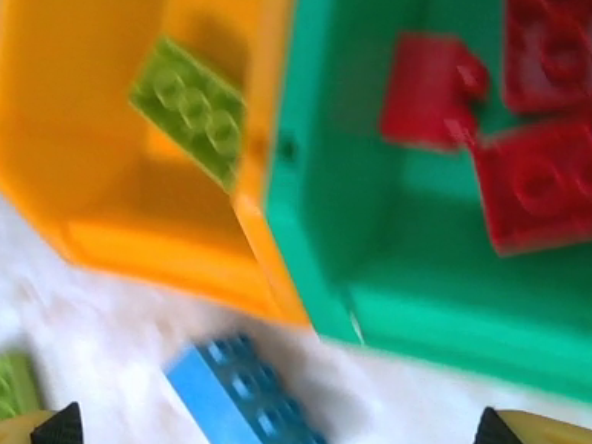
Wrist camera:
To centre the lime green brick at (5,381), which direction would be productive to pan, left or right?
left
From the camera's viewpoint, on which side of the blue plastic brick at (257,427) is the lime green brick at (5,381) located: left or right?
left
